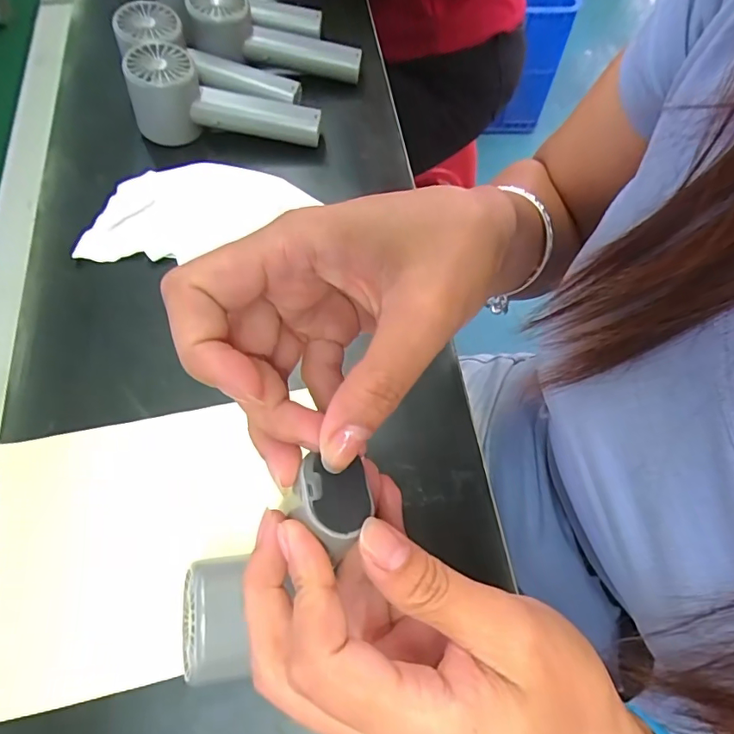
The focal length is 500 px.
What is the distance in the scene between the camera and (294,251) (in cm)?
14.5

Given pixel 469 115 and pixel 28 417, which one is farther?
pixel 469 115

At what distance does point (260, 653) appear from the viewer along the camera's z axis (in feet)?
0.489

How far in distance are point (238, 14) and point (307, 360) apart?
39.2cm

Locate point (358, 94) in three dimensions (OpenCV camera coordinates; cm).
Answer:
(-0.8, -26.4, 48.0)

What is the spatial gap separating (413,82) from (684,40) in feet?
1.891

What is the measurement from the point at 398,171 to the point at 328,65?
0.399 feet

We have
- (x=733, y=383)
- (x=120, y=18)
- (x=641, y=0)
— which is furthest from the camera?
(x=641, y=0)

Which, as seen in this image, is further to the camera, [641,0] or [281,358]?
[641,0]

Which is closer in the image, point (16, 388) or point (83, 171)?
point (16, 388)

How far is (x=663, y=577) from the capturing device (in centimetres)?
19.3

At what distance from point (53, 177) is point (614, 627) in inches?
21.10

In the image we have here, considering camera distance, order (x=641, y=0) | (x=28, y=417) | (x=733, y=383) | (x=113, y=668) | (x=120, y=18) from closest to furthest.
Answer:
(x=733, y=383) < (x=113, y=668) < (x=28, y=417) < (x=120, y=18) < (x=641, y=0)

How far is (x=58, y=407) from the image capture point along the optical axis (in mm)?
325

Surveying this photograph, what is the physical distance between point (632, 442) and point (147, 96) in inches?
16.24

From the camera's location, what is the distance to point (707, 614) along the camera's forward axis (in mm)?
180

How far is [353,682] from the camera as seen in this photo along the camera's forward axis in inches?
5.11

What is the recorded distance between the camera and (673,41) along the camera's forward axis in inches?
8.15

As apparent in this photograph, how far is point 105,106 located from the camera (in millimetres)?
437

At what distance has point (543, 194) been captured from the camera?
1.079 feet

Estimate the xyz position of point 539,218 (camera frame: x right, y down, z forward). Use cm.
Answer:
(9.7, -8.3, 27.8)

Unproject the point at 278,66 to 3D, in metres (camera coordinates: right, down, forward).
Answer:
(-0.081, -0.277, 0.457)

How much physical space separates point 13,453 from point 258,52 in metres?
0.387
